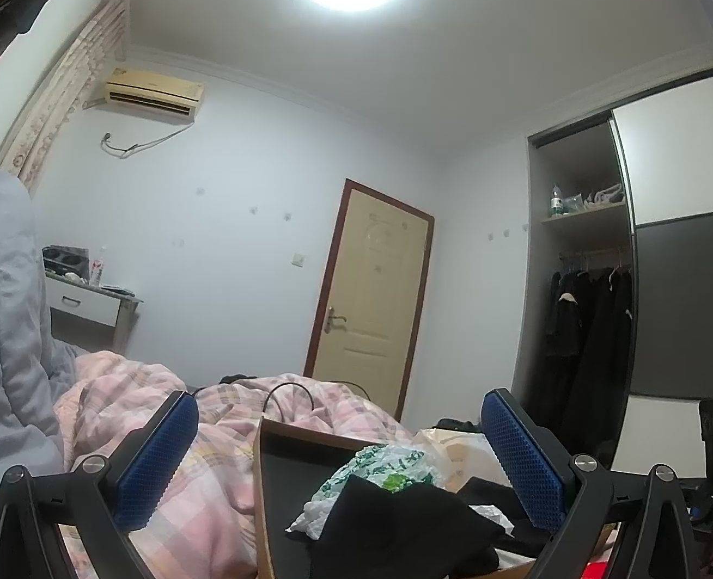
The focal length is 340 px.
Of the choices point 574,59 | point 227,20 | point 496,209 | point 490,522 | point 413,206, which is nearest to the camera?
point 490,522

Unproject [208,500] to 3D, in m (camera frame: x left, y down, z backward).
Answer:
(0.088, 0.129, -0.160)

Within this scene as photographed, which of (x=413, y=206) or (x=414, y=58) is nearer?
(x=414, y=58)

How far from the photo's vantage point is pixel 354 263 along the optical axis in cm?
259.4

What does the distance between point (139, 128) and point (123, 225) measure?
75.5 cm

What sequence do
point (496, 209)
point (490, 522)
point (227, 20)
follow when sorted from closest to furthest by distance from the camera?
point (490, 522) → point (227, 20) → point (496, 209)

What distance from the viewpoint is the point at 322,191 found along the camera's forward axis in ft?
8.266

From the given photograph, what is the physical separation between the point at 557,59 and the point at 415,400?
277.4 cm

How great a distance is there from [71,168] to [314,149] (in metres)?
1.901

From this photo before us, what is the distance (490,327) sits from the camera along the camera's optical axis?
2182 mm

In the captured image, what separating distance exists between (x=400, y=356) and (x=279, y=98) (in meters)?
2.373

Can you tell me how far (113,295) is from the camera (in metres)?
1.412

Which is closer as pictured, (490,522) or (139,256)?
(490,522)

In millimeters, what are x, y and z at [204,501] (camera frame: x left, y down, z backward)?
(90, 129, -157)

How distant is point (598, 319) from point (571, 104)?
1672 mm

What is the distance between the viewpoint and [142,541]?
0.362 ft

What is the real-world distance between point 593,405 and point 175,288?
234.0cm

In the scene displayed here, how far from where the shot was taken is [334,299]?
8.175 feet

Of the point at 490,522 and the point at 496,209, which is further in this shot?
the point at 496,209

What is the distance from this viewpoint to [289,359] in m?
2.295

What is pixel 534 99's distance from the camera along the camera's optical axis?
1948 mm

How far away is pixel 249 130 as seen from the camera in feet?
7.418

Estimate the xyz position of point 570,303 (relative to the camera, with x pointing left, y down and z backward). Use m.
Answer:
(-0.901, 0.058, -1.202)
